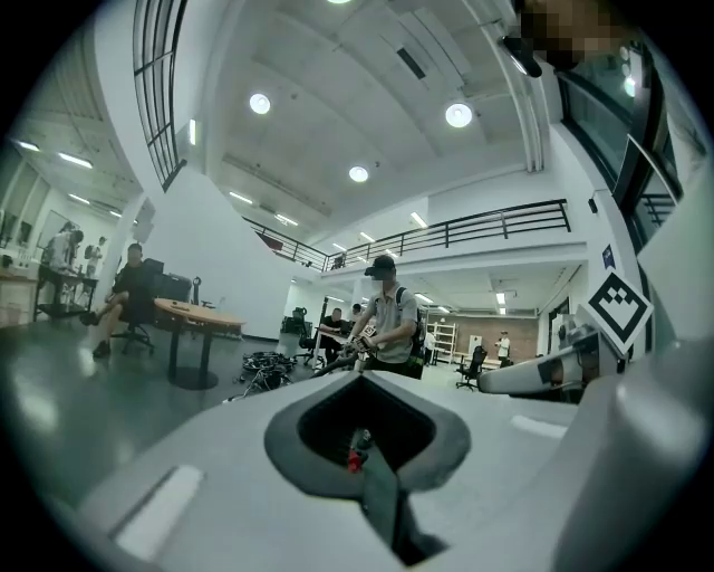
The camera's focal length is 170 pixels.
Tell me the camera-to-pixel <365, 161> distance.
4.41 m.
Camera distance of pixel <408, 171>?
Pixel <408, 171> sits about 4.45 m away.
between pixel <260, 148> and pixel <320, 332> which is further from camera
Pixel <260, 148> is the more distant one.
